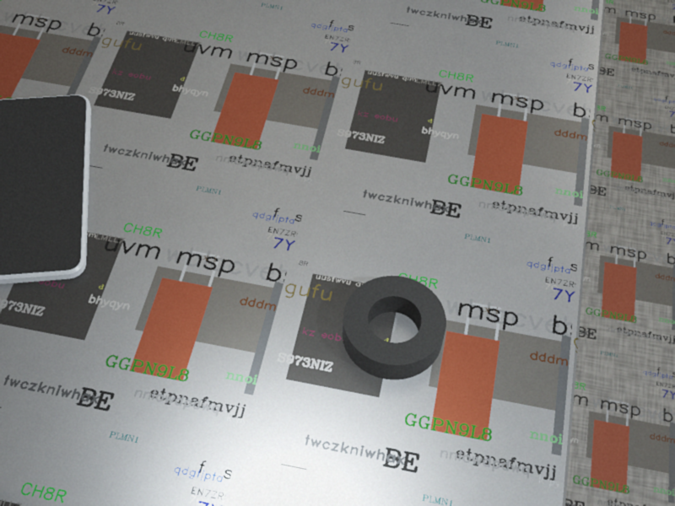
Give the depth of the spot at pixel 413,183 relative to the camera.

688mm

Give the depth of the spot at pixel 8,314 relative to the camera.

623mm

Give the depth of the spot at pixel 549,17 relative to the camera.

780mm

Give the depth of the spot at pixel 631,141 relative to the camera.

1763mm

